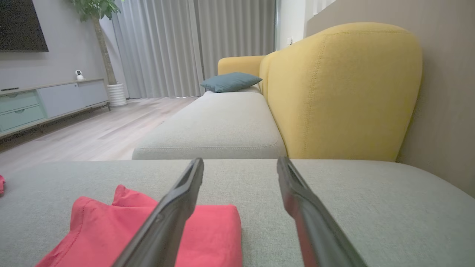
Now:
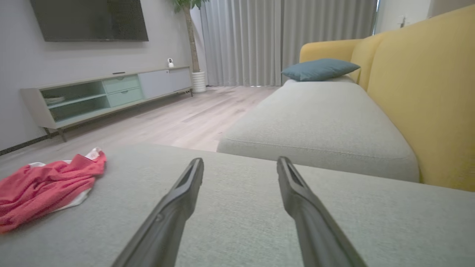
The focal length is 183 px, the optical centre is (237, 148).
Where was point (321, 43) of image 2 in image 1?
[234, 58]
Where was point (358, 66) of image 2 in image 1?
[261, 79]
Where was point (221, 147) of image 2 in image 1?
[135, 155]
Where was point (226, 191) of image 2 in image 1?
[126, 184]
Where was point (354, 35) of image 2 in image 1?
[262, 52]
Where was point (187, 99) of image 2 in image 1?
[104, 114]
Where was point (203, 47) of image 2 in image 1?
[119, 58]
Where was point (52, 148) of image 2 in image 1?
out of view
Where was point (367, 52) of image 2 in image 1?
[265, 67]
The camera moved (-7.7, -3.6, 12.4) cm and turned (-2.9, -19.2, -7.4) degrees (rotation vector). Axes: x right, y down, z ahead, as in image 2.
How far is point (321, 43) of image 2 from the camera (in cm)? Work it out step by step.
Match in image 1: (234, 58)
Lens distortion: small
With the camera's turn undone = (234, 58) rotated by (2.9, 19.2, 7.4) degrees = (312, 44)
Disparity in x = 312 - 321 = -9 px, too small to triangulate
Depth ≈ 237.2 cm
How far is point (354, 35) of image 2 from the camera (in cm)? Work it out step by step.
Match in image 1: (262, 52)
Lens distortion: small
With the camera's turn undone = (262, 52) rotated by (2.9, 19.2, 7.4) degrees = (348, 36)
Disparity in x = 348 - 354 = -6 px, too small to triangulate
Depth ≈ 278.2 cm
